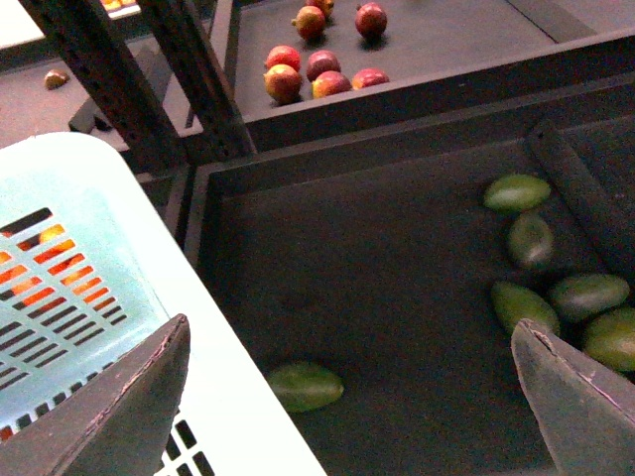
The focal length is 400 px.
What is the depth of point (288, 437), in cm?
15.2
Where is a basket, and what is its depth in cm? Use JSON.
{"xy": [95, 273], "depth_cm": 27.0}
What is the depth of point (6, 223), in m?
0.21
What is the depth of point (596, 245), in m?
0.54
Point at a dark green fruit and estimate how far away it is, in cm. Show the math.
Pixel: (303, 386)
Endpoints: (298, 362), (314, 409)
Span in pixels = sqrt((314 - 298)^2 + (409 - 362)^2) = 50 px
Physical span ≈ 5.7 cm
Depth = focal length * physical span / span in pixels = 400 * 5.7 / 50 = 45.6 cm
